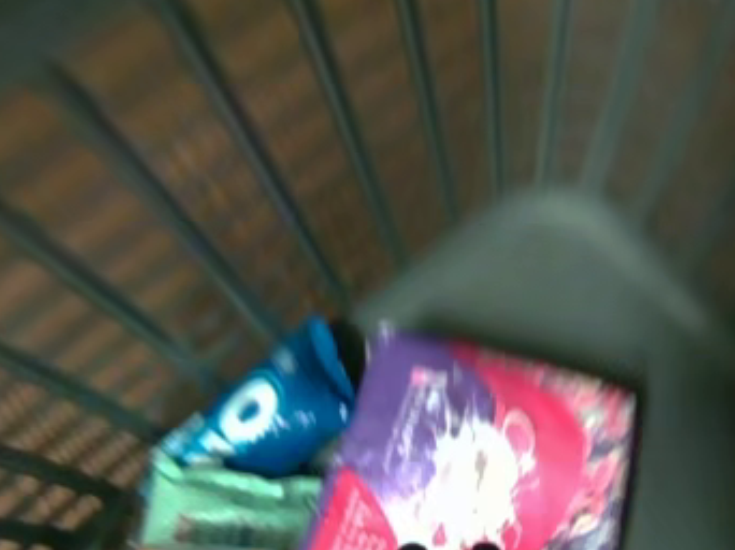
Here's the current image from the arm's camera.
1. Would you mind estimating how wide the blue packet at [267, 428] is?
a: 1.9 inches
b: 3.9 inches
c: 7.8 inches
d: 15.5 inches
a
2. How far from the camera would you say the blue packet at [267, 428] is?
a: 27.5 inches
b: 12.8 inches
b
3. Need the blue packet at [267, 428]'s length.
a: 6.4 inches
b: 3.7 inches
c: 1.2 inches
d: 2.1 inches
b
